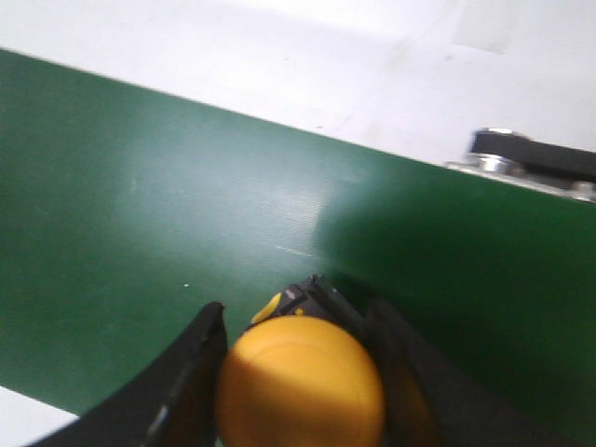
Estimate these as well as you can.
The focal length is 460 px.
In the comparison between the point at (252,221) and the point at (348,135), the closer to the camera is the point at (252,221).
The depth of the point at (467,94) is 26 centimeters.
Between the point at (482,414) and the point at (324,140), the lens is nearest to the point at (482,414).
